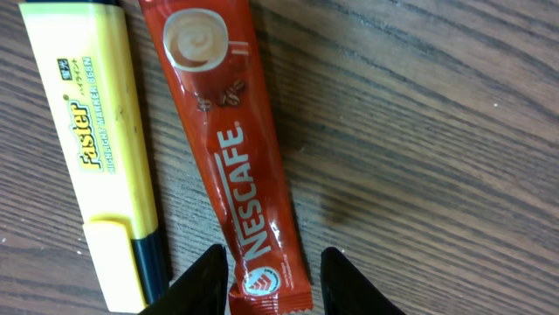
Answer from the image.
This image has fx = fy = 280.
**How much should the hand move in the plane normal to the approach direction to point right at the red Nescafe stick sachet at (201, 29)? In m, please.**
left 0.020 m; up 0.071 m

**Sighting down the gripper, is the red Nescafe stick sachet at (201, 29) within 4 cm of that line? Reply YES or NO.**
NO

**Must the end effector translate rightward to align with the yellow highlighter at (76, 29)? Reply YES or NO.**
NO

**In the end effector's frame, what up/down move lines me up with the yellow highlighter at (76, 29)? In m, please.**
up 0.071 m

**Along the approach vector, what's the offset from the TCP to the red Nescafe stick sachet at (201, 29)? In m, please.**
0.012 m

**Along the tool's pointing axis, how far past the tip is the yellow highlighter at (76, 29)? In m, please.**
0.011 m

